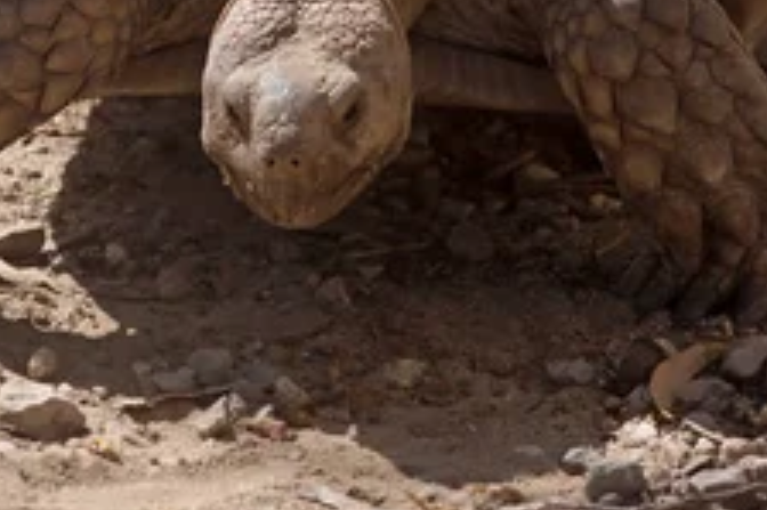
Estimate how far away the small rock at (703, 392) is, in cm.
375.2
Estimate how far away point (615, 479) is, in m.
3.465
